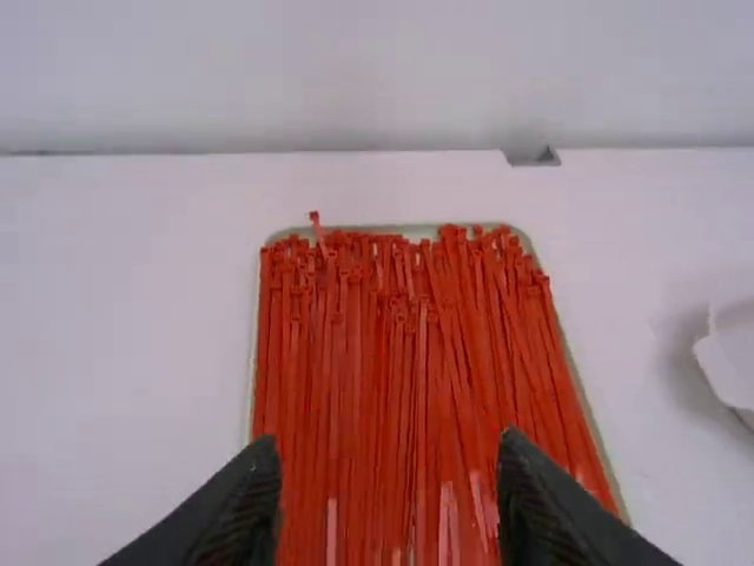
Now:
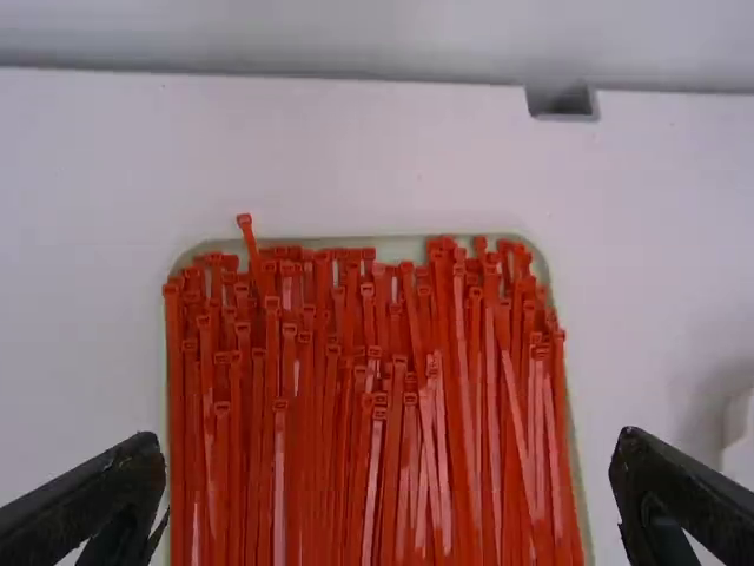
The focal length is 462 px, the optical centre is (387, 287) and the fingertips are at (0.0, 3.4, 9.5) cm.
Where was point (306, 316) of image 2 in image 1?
[355, 269]
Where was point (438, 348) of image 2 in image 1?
[452, 290]
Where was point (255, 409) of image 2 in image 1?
[319, 322]
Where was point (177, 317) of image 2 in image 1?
[268, 266]
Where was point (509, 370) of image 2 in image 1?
[508, 305]
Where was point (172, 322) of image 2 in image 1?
[264, 267]
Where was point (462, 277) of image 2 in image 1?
[465, 247]
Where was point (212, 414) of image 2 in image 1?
[289, 322]
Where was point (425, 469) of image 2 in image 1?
[448, 366]
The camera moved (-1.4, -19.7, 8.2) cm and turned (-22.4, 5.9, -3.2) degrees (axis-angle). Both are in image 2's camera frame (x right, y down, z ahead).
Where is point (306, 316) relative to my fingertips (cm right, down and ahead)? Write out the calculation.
Match in image 1: (355, 269)
Lens distortion: small
With the camera's turn undone = (355, 269) rotated by (22.4, -5.9, 3.2) degrees = (307, 70)
Parallax in y = 70 - 316 = -246 px
Pixels from centre = 70 - 287 = -217 px
Depth = (focal length · move down - pixels from centre · move ahead) / parallax = (462 · (-19.7) - (-217) · 8.2) / (-246) = (-9101.4 - (-1779.4)) / (-246) = -7322 / (-246) = 29.8 cm
Right of the camera = (x - centre x) · depth / focal length = (306 - 387) · 29.8 / 462 = -5.2 cm
Down from the camera = (y - centre y) · depth / focal length = (316 - 287) · 29.8 / 462 = 1.9 cm
Offset = (right, down, depth) - fingertips = (-5.2, 1.9, 29.8) - (0.0, 3.4, 9.5) = (-5.2, -1.5, 20.3) cm
Would the fingertips close on that exact spot? no
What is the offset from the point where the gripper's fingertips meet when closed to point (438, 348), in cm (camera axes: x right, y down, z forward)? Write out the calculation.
Match in image 1: (452, 290)
Lens distortion: small
With the camera's turn undone = (452, 290) rotated by (22.4, -5.9, 3.2) degrees = (412, 104)
Parallax in y = 104 - 348 = -244 px
Pixels from centre = 104 - 287 = -183 px
Depth = (focal length · move down - pixels from centre · move ahead) / parallax = (462 · (-19.7) - (-183) · 8.2) / (-244) = (-9101.4 - (-1500.6)) / (-244) = -7600.8 / (-244) = 31.2 cm
Right of the camera = (x - centre x) · depth / focal length = (438 - 387) · 31.2 / 462 = 3.4 cm
Down from the camera = (y - centre y) · depth / focal length = (348 - 287) · 31.2 / 462 = 4.1 cm
Offset = (right, down, depth) - fingertips = (3.4, 4.1, 31.2) - (0.0, 3.4, 9.5) = (3.4, 0.7, 21.7) cm
Would the fingertips close on that exact spot? no
